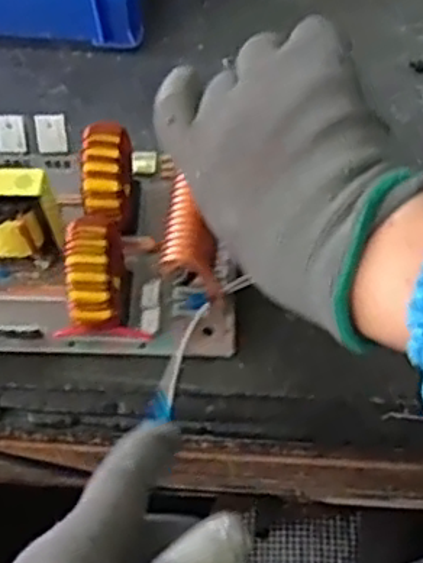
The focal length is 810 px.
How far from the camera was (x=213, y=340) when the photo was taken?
0.398m

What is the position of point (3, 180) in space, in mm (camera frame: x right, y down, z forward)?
(-97, -47, 388)

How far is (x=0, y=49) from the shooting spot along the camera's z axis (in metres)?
0.530

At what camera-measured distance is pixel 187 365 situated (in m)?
0.392

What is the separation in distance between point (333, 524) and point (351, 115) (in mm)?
303

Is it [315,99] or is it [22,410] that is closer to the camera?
[315,99]

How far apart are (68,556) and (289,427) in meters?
0.143

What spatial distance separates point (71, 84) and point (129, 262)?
0.484 ft

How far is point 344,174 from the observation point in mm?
305

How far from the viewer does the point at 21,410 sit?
0.398m

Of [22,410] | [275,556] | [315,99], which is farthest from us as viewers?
[275,556]

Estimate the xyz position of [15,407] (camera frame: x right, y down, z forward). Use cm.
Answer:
(-9.6, 6.2, 39.8)

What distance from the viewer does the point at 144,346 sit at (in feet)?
1.308

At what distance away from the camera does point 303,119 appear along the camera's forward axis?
31.9 centimetres

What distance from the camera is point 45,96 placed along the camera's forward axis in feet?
1.650

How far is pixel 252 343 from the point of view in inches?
15.70

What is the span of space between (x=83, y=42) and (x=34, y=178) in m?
0.173

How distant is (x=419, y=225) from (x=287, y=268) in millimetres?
56

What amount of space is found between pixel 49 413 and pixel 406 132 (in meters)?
0.262

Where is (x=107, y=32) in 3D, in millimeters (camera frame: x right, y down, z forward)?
(-64, -153, 517)

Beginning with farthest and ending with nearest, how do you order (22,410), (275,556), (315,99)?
(275,556)
(22,410)
(315,99)
